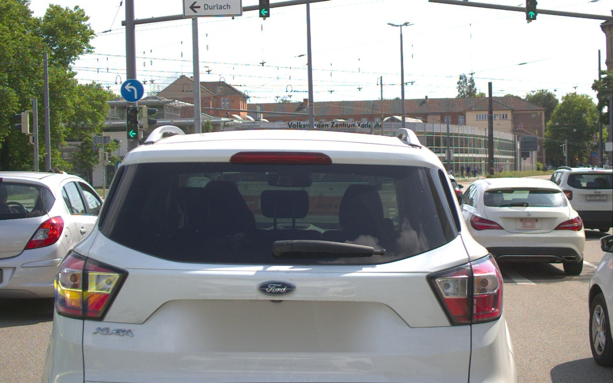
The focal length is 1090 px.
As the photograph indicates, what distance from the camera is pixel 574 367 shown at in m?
8.63

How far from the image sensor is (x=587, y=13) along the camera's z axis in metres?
28.3

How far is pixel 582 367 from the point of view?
28.4ft

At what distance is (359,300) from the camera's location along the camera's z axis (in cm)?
356

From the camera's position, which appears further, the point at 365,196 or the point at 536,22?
the point at 536,22

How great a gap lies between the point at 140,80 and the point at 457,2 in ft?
27.4

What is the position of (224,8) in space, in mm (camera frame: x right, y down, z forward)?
(-2026, -4509, 27752)

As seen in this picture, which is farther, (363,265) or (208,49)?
(208,49)

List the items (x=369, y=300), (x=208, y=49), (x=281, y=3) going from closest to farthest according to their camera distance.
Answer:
1. (x=369, y=300)
2. (x=281, y=3)
3. (x=208, y=49)

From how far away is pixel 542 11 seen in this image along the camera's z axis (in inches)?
1099

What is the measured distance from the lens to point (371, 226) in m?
3.65

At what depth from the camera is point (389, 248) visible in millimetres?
3668

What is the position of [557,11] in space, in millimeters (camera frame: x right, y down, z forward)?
(6532, -4534, 28275)

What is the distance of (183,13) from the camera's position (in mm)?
27650

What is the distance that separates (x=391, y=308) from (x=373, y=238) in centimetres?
24

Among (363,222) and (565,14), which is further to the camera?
(565,14)

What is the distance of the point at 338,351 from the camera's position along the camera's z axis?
12.0 feet

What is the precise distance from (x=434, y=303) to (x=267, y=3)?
81.1 ft

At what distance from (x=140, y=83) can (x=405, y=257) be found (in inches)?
972

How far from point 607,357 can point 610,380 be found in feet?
1.40

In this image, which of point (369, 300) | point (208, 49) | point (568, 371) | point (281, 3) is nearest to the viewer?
point (369, 300)

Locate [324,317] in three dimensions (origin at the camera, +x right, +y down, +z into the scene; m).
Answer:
(0.06, 0.42, 3.57)

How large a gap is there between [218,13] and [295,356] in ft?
81.3
